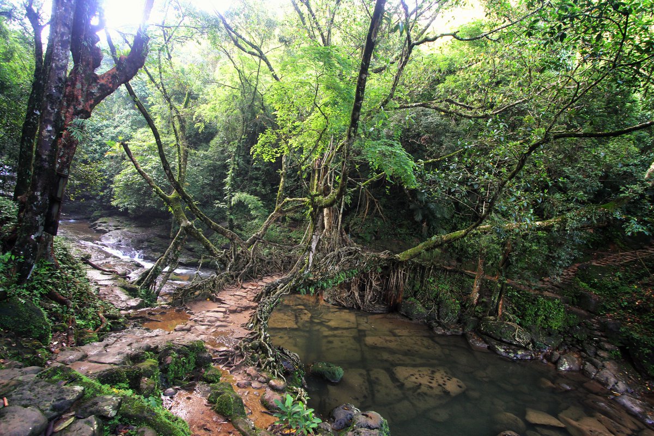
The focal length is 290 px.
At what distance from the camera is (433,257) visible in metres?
10.5

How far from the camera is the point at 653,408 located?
21.6ft

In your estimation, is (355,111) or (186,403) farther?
(355,111)

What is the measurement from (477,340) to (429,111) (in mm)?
7758

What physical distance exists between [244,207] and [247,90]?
18.6ft

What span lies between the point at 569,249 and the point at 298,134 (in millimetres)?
8615

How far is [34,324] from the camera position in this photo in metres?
3.06

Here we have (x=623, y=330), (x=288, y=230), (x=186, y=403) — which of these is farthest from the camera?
(x=288, y=230)

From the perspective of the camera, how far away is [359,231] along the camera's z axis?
13.0m

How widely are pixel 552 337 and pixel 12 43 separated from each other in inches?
658

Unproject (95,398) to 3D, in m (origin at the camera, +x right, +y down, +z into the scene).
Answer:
(-1.67, 1.29, 2.08)

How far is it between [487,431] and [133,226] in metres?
17.5

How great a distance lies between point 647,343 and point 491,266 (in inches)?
160

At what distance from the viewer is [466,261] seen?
11.5 meters

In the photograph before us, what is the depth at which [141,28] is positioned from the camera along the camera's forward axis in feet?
14.1

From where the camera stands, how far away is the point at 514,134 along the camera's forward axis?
256 inches

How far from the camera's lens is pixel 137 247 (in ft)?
44.9

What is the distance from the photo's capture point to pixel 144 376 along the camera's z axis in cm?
315

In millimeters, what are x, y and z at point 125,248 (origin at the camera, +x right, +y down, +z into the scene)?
(-9300, 1422, 13352)

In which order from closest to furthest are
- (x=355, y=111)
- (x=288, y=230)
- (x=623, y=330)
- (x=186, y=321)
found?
(x=355, y=111)
(x=186, y=321)
(x=623, y=330)
(x=288, y=230)

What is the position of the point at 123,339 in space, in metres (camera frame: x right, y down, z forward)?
(-2.69, 1.61, 3.83)

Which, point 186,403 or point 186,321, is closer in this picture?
point 186,403

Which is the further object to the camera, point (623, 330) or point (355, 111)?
point (623, 330)
